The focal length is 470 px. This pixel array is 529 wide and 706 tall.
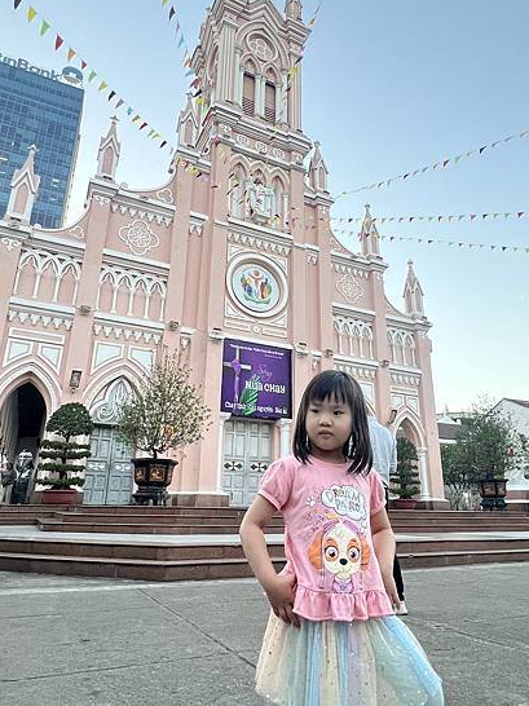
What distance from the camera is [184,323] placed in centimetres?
1592

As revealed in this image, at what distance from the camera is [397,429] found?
18851 mm

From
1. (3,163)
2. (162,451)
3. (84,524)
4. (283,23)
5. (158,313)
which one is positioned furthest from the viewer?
(3,163)

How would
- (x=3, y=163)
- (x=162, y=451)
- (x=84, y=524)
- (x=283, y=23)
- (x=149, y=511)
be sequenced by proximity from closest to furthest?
1. (x=84, y=524)
2. (x=149, y=511)
3. (x=162, y=451)
4. (x=283, y=23)
5. (x=3, y=163)

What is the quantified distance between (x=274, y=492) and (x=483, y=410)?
2471cm

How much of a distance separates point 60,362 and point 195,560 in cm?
1007

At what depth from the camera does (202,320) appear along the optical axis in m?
16.0

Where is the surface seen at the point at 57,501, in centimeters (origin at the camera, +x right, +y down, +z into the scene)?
(-504, 361, 1149)

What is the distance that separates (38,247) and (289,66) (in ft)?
49.6

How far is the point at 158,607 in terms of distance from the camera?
3.63 metres

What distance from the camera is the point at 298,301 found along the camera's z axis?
1777cm

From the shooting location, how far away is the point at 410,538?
7.79m

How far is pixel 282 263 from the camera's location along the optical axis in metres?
18.3

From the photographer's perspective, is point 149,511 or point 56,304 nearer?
point 149,511

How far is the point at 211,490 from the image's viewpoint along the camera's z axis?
14.4 m

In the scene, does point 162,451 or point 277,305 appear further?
point 277,305

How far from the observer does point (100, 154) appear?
16215mm

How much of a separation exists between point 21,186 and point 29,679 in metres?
15.8

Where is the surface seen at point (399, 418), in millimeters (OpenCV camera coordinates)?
(5332, 2585, 18367)

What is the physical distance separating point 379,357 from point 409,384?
1.77 meters

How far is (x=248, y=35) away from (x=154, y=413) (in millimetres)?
18629

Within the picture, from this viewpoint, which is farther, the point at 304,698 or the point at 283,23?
the point at 283,23

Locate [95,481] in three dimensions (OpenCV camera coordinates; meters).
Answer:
(-4.98, 3.79, 13.86)
